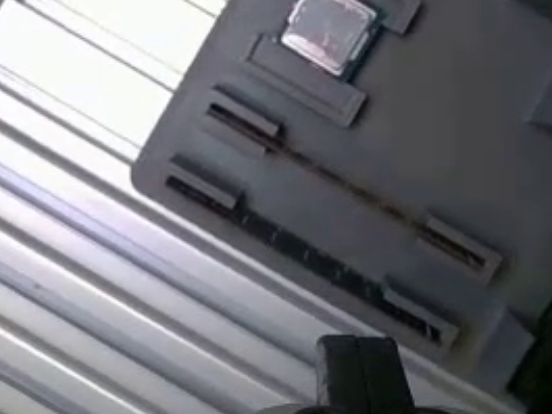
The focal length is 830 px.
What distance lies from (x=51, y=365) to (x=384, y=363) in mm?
280

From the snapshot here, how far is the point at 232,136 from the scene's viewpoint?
36.0 cm

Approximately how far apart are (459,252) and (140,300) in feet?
0.482

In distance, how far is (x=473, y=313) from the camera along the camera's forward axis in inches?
14.79

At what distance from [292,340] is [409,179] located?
0.300ft

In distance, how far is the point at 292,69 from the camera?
356 millimetres

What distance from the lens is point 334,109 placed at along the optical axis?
1.172ft

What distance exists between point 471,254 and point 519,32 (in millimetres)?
101

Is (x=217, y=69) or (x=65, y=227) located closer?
(x=217, y=69)

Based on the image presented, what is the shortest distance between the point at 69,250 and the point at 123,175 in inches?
1.71

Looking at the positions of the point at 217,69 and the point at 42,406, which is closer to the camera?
the point at 217,69

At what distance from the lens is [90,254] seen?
0.388m

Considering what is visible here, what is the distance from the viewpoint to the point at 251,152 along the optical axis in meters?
0.359

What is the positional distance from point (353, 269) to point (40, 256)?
0.474ft

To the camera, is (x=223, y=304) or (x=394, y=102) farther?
(x=223, y=304)

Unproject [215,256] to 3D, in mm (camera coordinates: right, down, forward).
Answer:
(-28, 22, 385)

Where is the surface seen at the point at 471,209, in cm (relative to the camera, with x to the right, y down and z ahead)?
(8.8, 0.1, 36.9)

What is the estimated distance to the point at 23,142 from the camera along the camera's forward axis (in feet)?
1.255

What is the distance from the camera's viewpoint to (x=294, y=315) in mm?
386

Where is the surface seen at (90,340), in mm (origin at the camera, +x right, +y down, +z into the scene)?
(-86, 61, 394)

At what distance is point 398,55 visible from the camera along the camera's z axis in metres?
0.360
